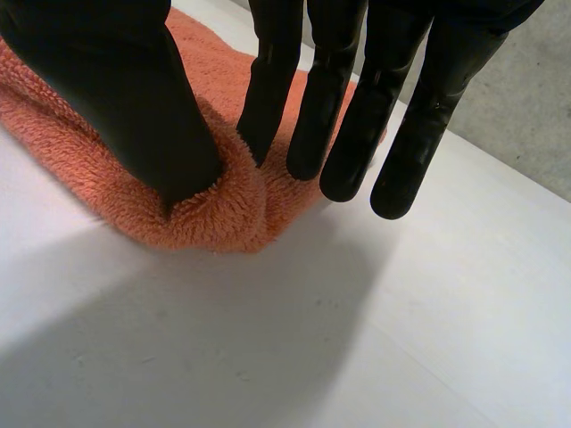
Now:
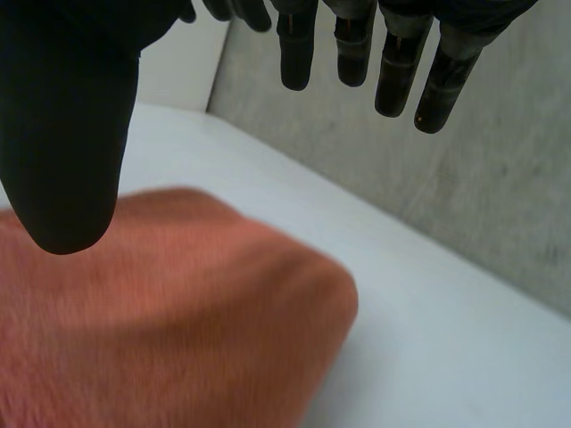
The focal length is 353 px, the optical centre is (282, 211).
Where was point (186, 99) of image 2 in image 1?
out of view
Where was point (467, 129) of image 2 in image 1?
out of view
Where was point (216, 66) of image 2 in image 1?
out of view
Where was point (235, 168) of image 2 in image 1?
out of view
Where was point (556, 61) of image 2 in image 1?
out of view
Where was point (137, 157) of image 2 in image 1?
out of view
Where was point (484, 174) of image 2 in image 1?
out of view
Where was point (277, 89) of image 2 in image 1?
out of view
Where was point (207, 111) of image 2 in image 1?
out of view
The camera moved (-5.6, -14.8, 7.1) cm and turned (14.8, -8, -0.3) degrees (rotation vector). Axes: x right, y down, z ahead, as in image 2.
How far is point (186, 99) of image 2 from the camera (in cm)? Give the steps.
Same point in image 1: out of view, so can't triangulate
Depth ≈ 84.4 cm
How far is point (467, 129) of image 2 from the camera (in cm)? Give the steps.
Same point in image 1: out of view, so can't triangulate
Depth ≈ 55.3 cm
